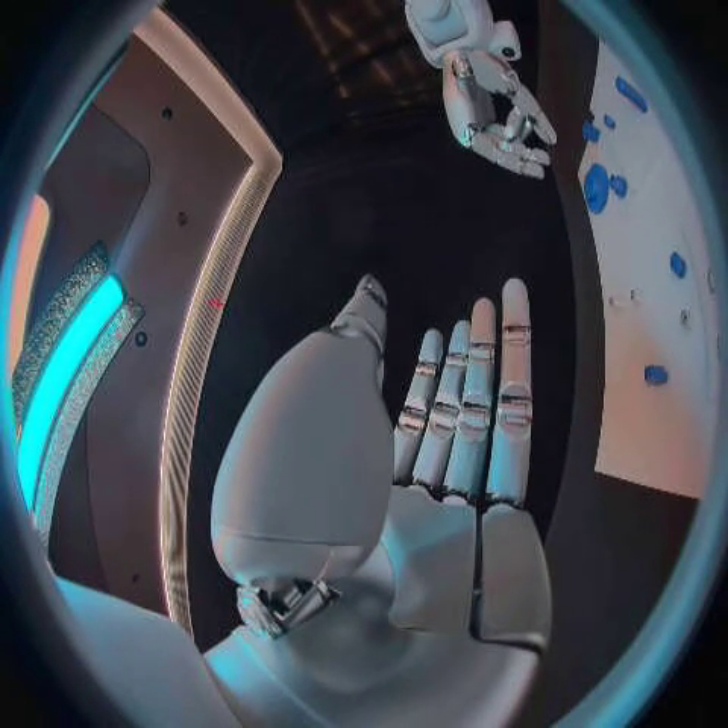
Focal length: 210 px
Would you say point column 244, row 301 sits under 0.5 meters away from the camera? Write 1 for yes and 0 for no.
0
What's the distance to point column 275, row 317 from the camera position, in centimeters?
~87.6 centimeters
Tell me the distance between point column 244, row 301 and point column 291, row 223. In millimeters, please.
~449 millimeters
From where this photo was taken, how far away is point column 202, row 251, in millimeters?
~1029 millimeters
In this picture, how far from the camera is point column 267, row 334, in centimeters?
~86.7 centimeters
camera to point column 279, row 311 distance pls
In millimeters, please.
~875 millimeters
